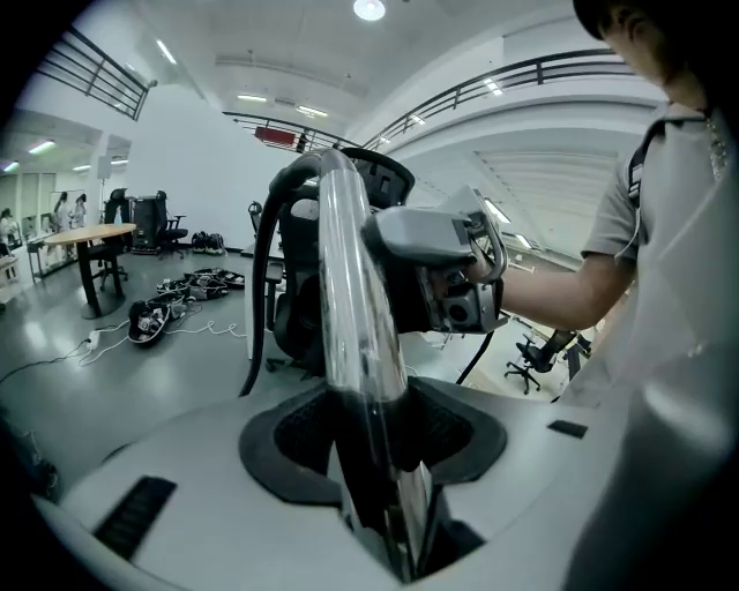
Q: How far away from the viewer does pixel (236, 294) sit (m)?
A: 1.817
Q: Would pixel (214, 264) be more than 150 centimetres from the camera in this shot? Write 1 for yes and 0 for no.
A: 1
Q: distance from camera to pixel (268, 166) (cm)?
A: 294.5
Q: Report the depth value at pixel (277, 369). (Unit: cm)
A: 108.7
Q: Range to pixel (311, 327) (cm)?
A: 69.0
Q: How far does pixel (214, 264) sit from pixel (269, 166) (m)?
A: 2.337
